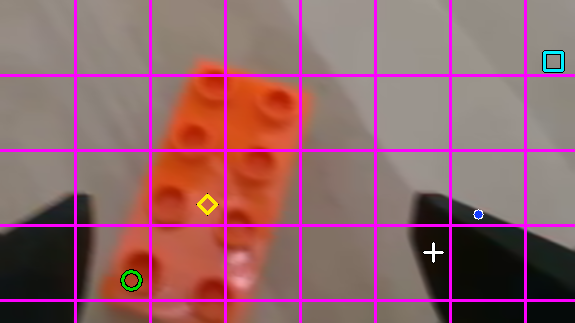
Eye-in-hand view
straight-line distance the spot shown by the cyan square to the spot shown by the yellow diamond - 11.7 cm
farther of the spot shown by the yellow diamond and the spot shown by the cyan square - the spot shown by the cyan square
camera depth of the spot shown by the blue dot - 10.0 cm
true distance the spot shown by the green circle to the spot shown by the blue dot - 7.2 cm
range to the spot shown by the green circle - 12.3 cm
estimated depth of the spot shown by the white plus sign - 10.5 cm
